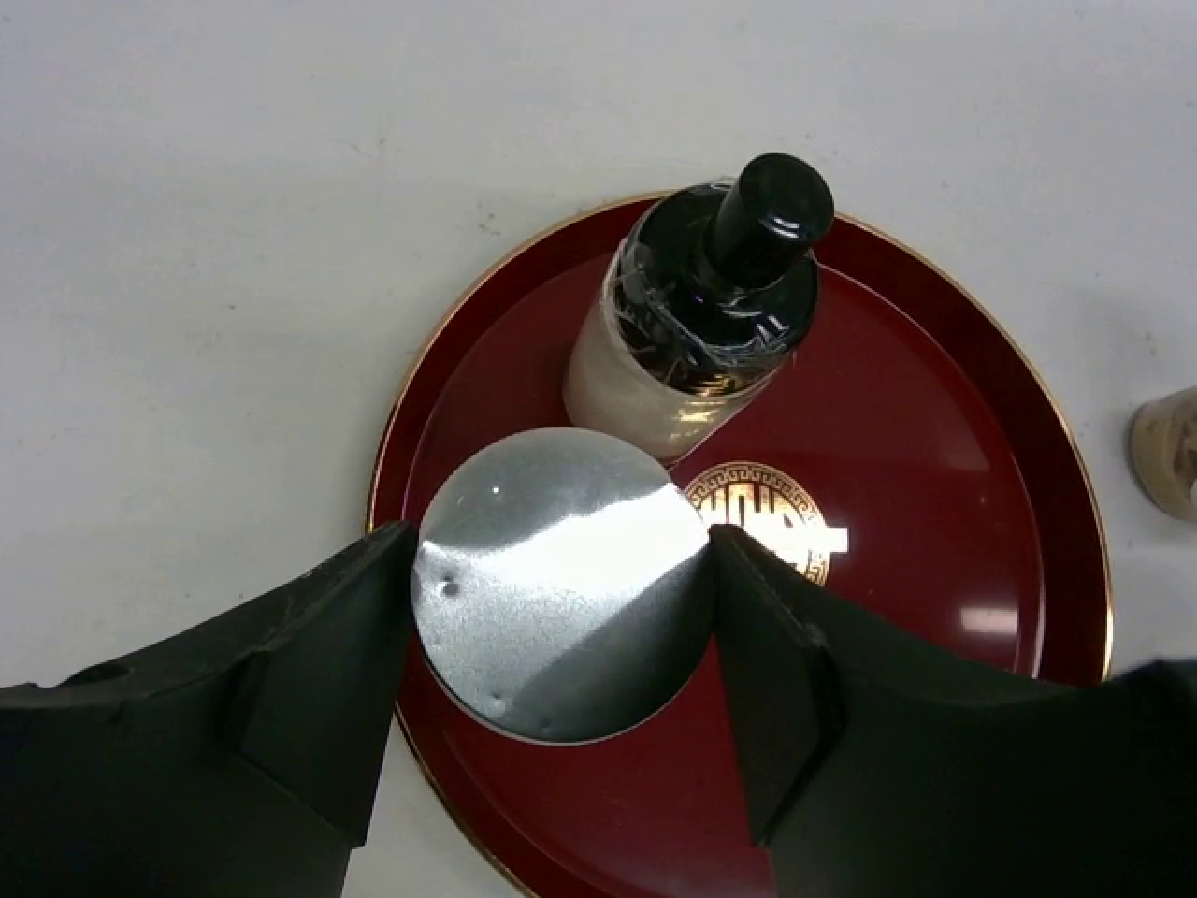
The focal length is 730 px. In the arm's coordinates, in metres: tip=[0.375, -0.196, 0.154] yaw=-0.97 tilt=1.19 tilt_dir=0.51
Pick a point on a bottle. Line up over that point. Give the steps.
Bottle: pixel (707, 298)
Going straight down, the gripper lands at: (561, 540)
Offset right in the picture ≈ 0.043 m
Offset up in the picture ≈ 0.070 m
Picture right, in the arm's axes = (cos(yaw), sin(yaw)) = (cos(-0.97), sin(-0.97)) = (0.565, -0.825)
Picture up, in the arm's axes = (-sin(yaw), cos(yaw)) = (0.825, 0.565)
Move = offset right × picture right + offset up × picture up = 0.043 × (0.565, -0.825) + 0.070 × (0.825, 0.565) = (0.082, 0.004) m
Target = tip + move = (0.375, -0.196) + (0.082, 0.004) = (0.457, -0.192) m
Length of the move = √(0.082² + 0.004²) = 0.082 m
Lined up to begin with (within 0.02 m)? 0.082 ≥ 0.02, so no
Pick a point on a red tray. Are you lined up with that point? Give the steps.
Red tray: pixel (911, 448)
Going straight down, the gripper lands at: (561, 540)
Offset right in the picture ≈ 0.184 m
Offset up in the picture ≈ 0.072 m
Picture right, in the arm's axes = (cos(yaw), sin(yaw)) = (cos(-0.97), sin(-0.97)) = (0.565, -0.825)
Picture up, in the arm's axes = (-sin(yaw), cos(yaw)) = (0.825, 0.565)
Move = offset right × picture right + offset up × picture up = 0.184 × (0.565, -0.825) + 0.072 × (0.825, 0.565) = (0.163, -0.111) m
Target = tip + move = (0.375, -0.196) + (0.163, -0.111) = (0.538, -0.307) m
Length of the move = √(0.163² + (-0.111)²) = 0.197 m
Lined up (within 0.02 m)? 0.197 ≥ 0.02, so no
